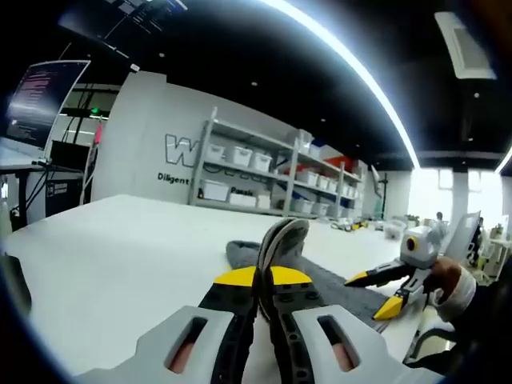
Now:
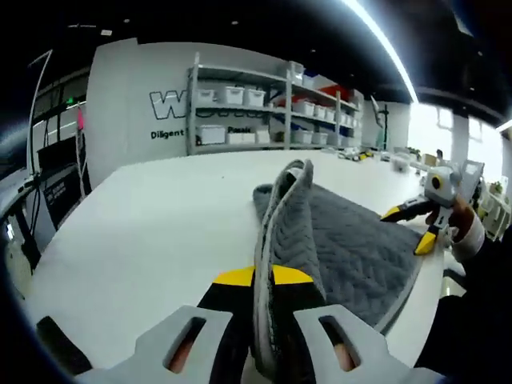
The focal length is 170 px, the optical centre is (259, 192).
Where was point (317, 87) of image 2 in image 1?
[322, 157]
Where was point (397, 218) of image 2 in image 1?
[365, 284]
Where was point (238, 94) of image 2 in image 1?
[246, 155]
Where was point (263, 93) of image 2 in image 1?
[270, 158]
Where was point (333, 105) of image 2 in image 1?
[336, 176]
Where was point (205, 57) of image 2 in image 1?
[221, 113]
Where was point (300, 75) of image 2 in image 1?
[307, 144]
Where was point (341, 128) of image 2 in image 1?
[342, 199]
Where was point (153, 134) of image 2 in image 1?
[160, 175]
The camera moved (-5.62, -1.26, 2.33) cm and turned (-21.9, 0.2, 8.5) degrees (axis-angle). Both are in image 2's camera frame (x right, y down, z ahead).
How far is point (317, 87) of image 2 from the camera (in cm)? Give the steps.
Match in image 1: (322, 157)
Lens distortion: too large to triangulate
Depth by eye ~ 369.8 cm
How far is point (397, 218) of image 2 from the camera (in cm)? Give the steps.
Match in image 1: (365, 284)
Lens distortion: too large to triangulate
Depth by eye ~ 24.6 cm
